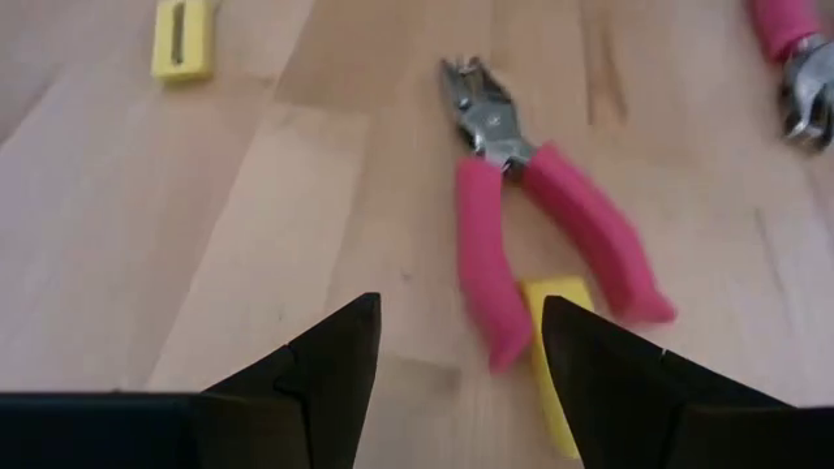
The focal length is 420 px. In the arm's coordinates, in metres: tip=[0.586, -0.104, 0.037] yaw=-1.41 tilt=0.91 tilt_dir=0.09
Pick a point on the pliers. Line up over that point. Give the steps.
Pliers: pixel (575, 202)
Going straight down, the gripper lands at: (443, 352)
Gap right in the picture ≈ 0.047 m
Gap up in the picture ≈ 0.049 m
Picture right, in the arm's axes = (cos(yaw), sin(yaw)) = (cos(-1.41), sin(-1.41)) = (0.160, -0.987)
Picture up, in the arm's axes = (-sin(yaw), cos(yaw)) = (0.987, 0.160)
Move = gap right * picture right + gap up * picture up = 0.047 * (0.160, -0.987) + 0.049 * (0.987, 0.160) = (0.056, -0.039) m
New position = tip + move = (0.586, -0.104) + (0.056, -0.039) = (0.642, -0.143) m
Distance to move = sqrt(0.056^2 + (-0.039)^2) = 0.068 m
Lined up before the move (within 0.02 m)? 0.068 >= 0.02, so no
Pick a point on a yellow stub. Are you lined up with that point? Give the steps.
Yellow stub: pixel (184, 41)
Going straight down, the gripper lands at: (443, 352)
Gap right in the picture ≈ -0.121 m
Gap up in the picture ≈ 0.143 m
Picture right, in the arm's axes = (cos(yaw), sin(yaw)) = (cos(-1.41), sin(-1.41)) = (0.160, -0.987)
Picture up, in the arm's axes = (-sin(yaw), cos(yaw)) = (0.987, 0.160)
Move = gap right * picture right + gap up * picture up = -0.121 * (0.160, -0.987) + 0.143 * (0.987, 0.160) = (0.122, 0.142) m
New position = tip + move = (0.586, -0.104) + (0.122, 0.142) = (0.708, 0.038) m
Distance to move = sqrt(0.122^2 + 0.142^2) = 0.187 m
Lined up (within 0.02 m)? 0.187 >= 0.02, so no
